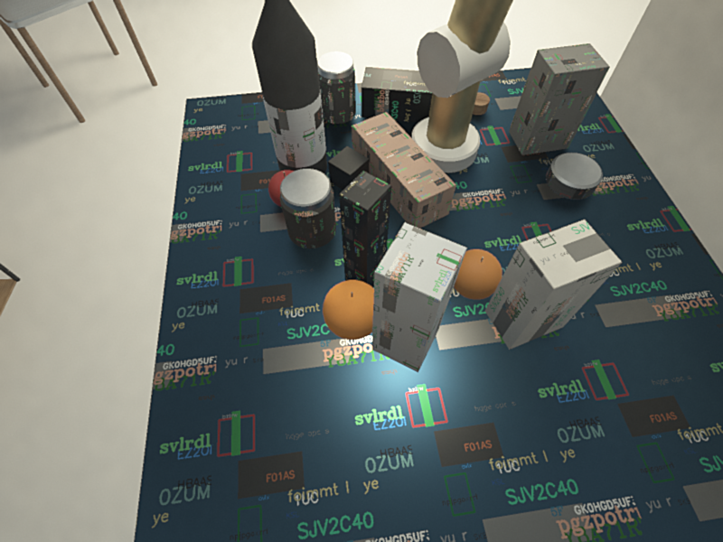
distance from camera to the can near (574, 176)?
I'd estimate 73.2 centimetres.
Find the depth of the box near (549, 282).
Estimated at 46.5 centimetres.
What's the depth of the jar near (308, 208) in this frame?
I'd estimate 61.3 centimetres.
Estimate depth: the spot at (572, 165).
About 74.5 centimetres.
Is the spot at (306, 200) nearer than 110 centimetres to the camera or not?
Yes.
Which of the two, the spot at (50, 435) or the spot at (38, 309), is further from the camera?
I'd go with the spot at (38, 309).
